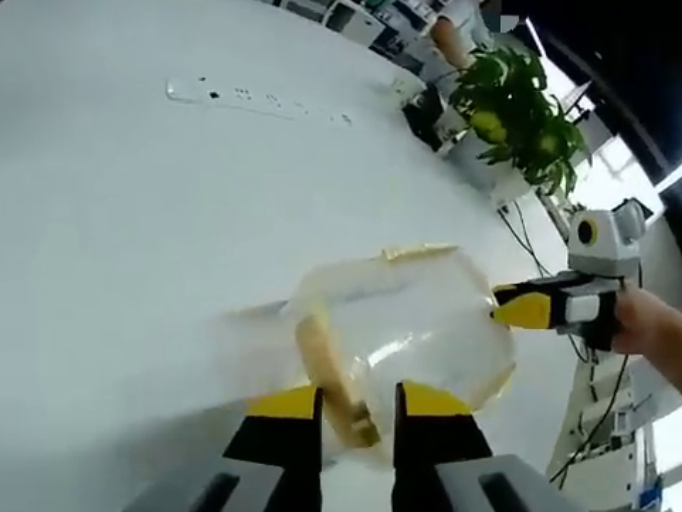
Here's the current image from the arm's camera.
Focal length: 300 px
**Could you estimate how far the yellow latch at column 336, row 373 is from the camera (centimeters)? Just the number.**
11.0

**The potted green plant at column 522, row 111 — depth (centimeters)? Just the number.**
47.3

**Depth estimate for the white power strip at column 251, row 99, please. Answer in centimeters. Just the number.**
30.1

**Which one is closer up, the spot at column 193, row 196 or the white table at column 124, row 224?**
white table at column 124, row 224

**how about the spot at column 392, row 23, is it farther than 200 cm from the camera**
Yes

